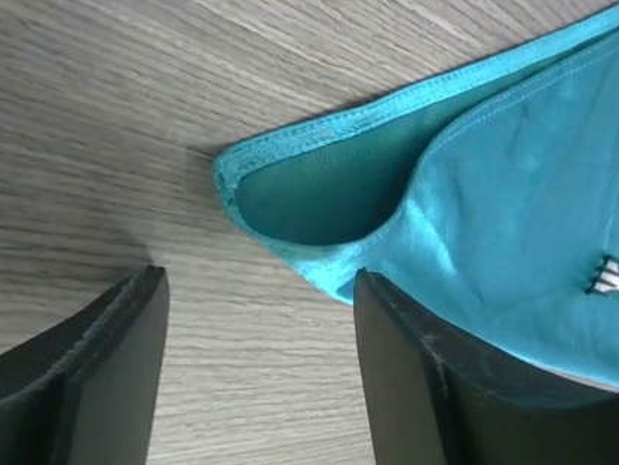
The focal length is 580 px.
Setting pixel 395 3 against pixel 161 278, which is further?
pixel 395 3

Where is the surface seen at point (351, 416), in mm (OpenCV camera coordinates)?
(17, 74, 240)

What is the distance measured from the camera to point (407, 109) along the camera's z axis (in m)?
0.186

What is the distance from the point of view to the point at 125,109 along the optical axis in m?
0.127

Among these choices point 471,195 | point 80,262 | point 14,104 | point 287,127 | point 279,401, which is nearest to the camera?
point 14,104

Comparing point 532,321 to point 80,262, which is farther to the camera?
point 532,321

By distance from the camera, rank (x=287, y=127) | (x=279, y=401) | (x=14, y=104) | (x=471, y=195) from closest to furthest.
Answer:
(x=14, y=104)
(x=287, y=127)
(x=279, y=401)
(x=471, y=195)

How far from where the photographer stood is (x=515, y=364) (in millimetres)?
91

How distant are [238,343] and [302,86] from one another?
0.264ft

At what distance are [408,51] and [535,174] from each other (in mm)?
106

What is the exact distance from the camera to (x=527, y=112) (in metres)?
0.232

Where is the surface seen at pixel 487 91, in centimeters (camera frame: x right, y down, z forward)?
(6.4, -5.1, 21.1)

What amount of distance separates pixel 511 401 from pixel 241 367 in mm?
134

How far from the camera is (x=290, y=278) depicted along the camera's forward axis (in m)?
0.184

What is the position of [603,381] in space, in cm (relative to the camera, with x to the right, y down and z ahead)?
(20.4, 10.3, 42.0)

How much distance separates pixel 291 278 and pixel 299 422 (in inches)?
2.59

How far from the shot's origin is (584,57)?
240 mm

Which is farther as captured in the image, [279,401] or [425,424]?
[279,401]

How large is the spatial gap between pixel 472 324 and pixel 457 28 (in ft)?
0.444

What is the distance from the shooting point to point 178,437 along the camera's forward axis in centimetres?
18.1

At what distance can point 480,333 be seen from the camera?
0.274 metres

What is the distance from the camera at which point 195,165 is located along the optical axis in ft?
0.477
